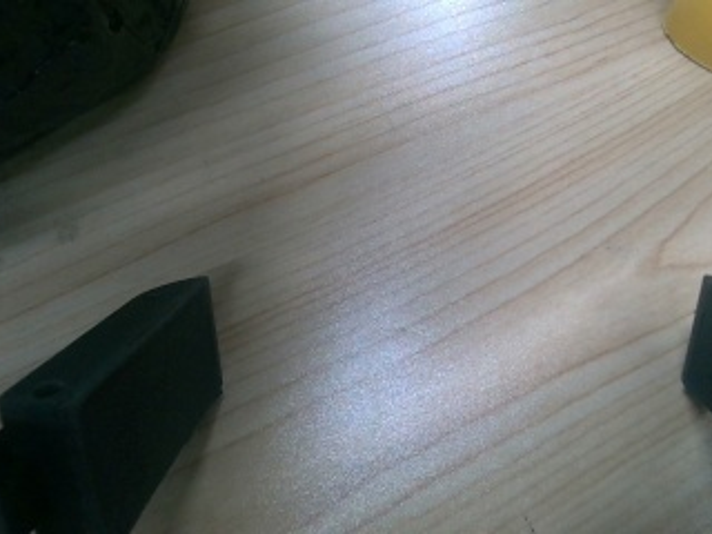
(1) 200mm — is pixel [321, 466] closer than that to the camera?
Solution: Yes
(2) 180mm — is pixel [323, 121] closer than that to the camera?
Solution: Yes
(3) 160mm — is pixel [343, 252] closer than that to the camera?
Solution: Yes
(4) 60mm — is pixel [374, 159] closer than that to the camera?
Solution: No
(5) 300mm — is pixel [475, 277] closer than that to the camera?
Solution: Yes
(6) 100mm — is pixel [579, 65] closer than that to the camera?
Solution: No
